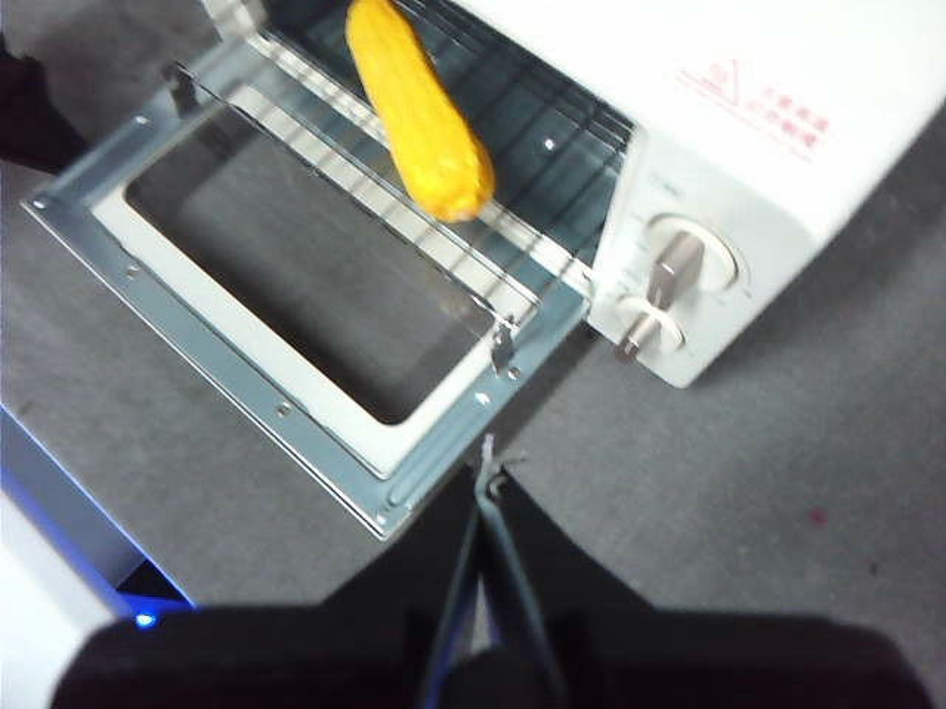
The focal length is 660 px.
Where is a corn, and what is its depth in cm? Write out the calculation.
Location: (419, 111)
Edges: (382, 127), (444, 90)
Span in the image = √((444 − 382)² + (127 − 90)²) = 72 px
True span ≈ 3.5 cm
Distance from the camera = focal length × true span / span in the image = 660 × 3.5 / 72 = 32.1 cm
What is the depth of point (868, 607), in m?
0.346
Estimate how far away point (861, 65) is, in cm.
20.8
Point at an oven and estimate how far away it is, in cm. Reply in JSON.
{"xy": [798, 87], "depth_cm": 20.6}
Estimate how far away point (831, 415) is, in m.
0.378
